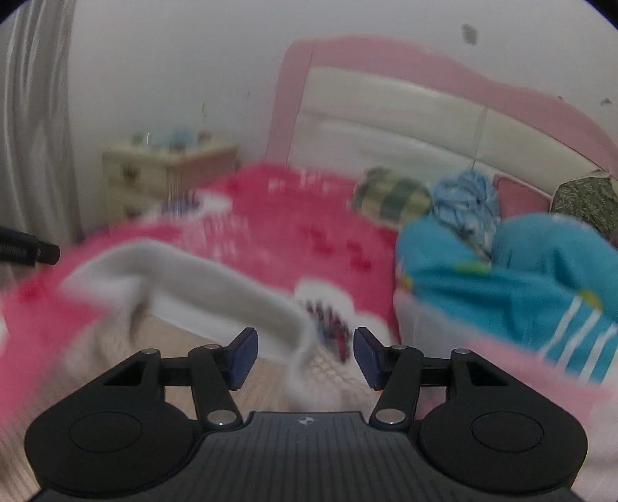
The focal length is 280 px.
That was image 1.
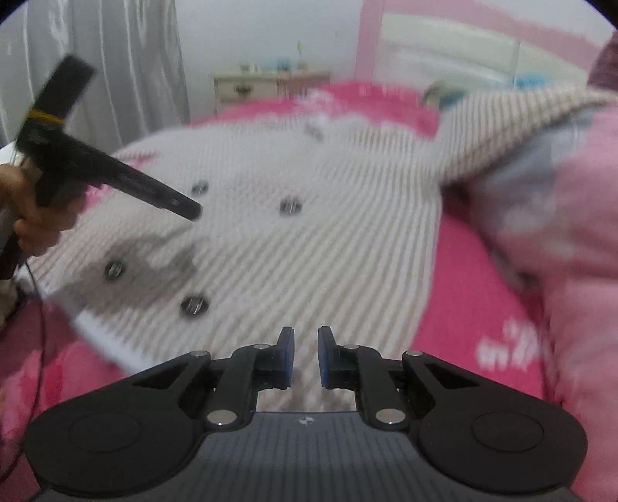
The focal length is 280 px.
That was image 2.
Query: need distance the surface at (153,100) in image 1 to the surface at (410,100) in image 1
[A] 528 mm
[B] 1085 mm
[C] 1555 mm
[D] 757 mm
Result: B
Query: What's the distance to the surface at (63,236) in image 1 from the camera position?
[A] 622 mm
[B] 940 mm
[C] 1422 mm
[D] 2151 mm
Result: B
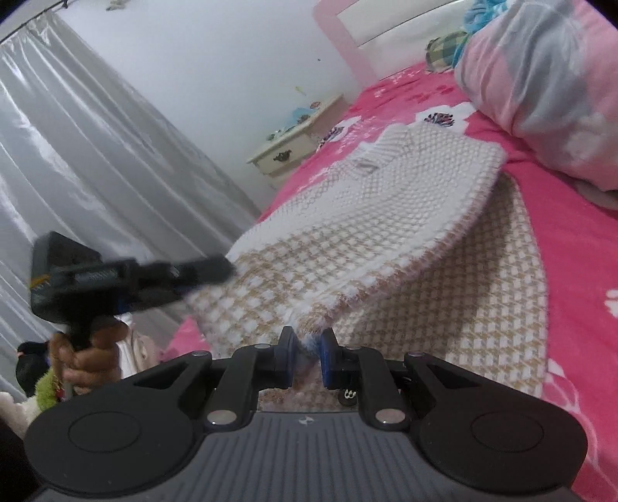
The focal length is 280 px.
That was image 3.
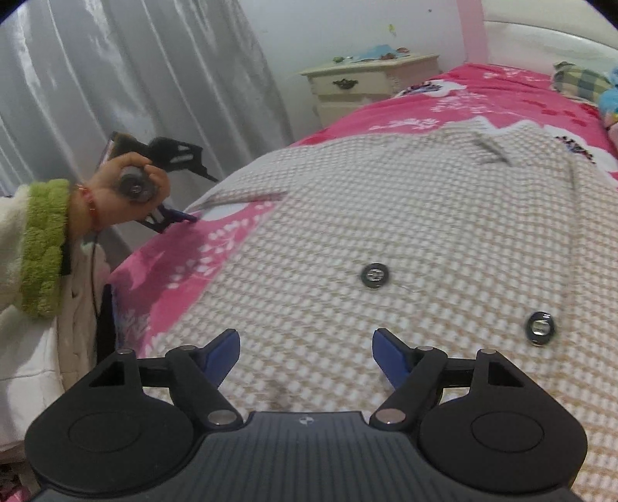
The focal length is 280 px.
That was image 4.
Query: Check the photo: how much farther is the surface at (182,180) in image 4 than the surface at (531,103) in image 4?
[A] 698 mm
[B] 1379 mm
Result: A
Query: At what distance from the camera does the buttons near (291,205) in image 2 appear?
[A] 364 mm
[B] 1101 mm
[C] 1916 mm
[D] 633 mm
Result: A
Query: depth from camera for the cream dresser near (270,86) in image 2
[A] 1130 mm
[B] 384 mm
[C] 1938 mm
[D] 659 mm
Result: A
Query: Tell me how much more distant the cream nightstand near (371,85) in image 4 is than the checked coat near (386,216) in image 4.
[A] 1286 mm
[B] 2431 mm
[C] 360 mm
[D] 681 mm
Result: D
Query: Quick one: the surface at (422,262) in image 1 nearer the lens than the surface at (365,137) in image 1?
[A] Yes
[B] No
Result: A
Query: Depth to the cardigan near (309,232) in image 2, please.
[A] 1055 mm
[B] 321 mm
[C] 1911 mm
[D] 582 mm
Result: B
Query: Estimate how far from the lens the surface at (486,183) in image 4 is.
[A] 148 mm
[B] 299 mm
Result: B
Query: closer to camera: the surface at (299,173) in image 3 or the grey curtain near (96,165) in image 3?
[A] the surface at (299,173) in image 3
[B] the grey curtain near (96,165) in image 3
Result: A
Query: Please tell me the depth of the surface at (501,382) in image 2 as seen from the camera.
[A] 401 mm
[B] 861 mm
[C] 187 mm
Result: C
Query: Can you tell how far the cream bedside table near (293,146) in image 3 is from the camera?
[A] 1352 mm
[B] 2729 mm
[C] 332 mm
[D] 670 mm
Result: A
